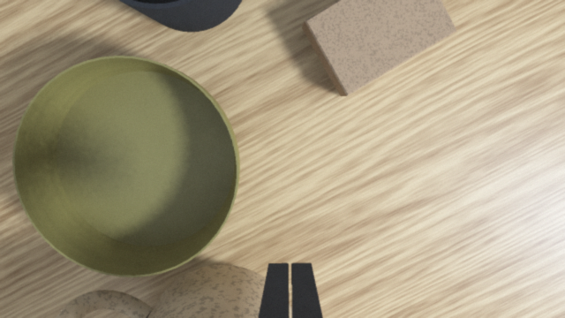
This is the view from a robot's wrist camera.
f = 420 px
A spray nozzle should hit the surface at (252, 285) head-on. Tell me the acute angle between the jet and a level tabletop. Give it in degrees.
1
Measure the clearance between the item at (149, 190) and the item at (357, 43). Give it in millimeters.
58
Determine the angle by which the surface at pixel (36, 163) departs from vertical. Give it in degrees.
7
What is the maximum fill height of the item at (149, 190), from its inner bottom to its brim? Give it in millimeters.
31
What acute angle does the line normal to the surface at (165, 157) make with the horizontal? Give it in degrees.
90
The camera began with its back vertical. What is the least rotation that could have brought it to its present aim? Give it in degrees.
82
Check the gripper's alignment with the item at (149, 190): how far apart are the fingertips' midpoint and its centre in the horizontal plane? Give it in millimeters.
84
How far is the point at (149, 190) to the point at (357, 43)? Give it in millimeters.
138
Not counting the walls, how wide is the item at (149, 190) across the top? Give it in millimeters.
106
